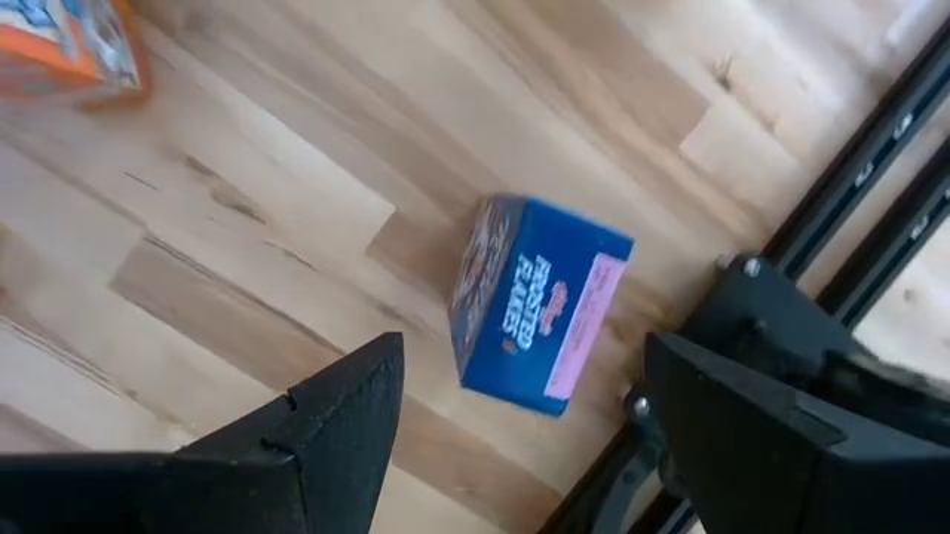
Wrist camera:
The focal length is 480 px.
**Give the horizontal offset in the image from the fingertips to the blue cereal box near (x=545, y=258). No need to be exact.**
right 10 mm

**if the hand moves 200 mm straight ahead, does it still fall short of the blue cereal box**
no

